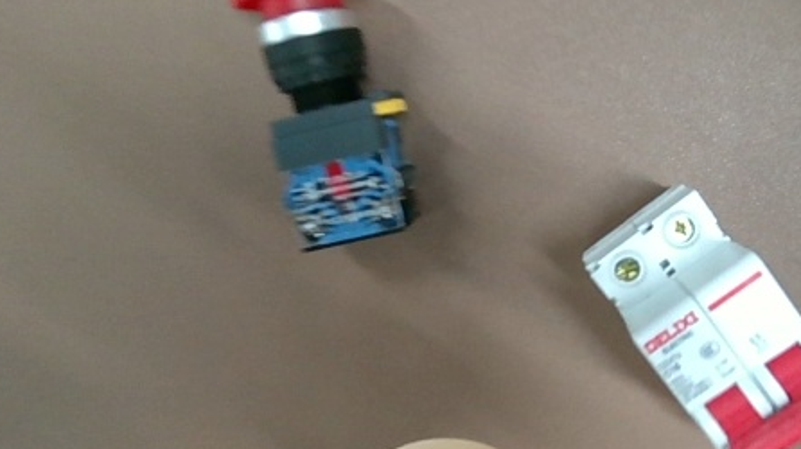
For a 1.8 in opening, is the breaker near (708,315) narrow enough? Yes or no?

Yes.

Quick question, how long is the breaker near (708,315)? [inches] A rough figure will do. Number only.

3

the depth at the breaker near (708,315)? [inches] A rough figure will do. Number only.

6

